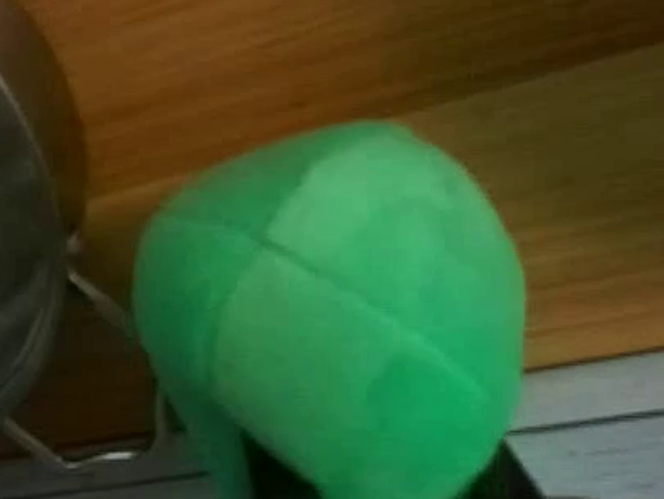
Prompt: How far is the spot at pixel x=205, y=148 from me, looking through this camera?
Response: 23.3 centimetres

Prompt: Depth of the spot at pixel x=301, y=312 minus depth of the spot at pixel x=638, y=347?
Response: -9.9 centimetres

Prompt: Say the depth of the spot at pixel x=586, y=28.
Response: 21.1 centimetres

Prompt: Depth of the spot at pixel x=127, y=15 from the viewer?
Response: 22.4 centimetres

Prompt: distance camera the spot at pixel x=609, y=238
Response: 22.8 centimetres

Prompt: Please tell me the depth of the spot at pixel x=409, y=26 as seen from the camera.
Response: 21.5 centimetres

